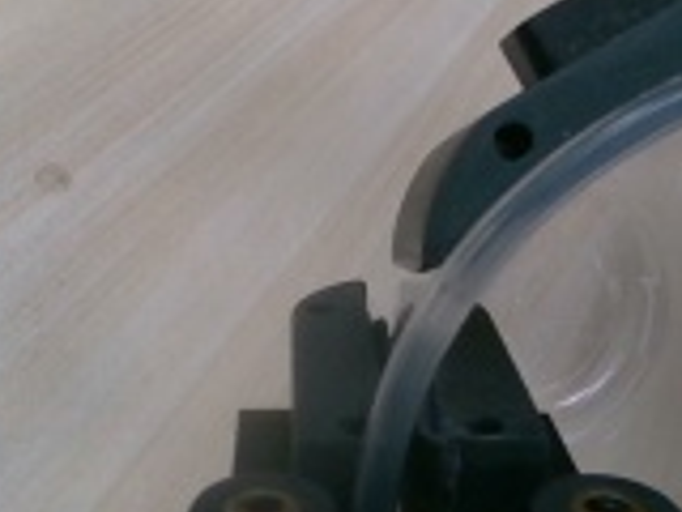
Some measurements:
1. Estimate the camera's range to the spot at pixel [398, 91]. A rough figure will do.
24 centimetres.
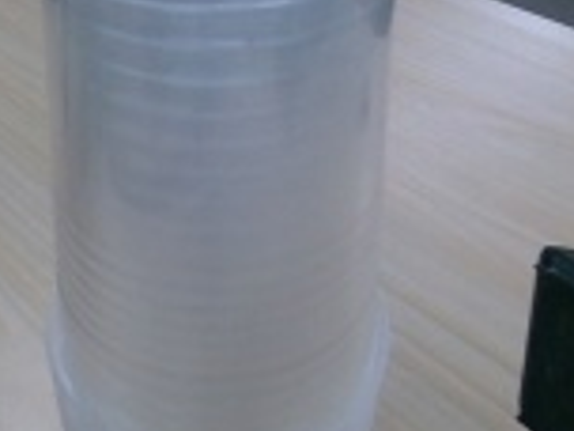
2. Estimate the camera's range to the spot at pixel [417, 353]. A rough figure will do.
29 centimetres.
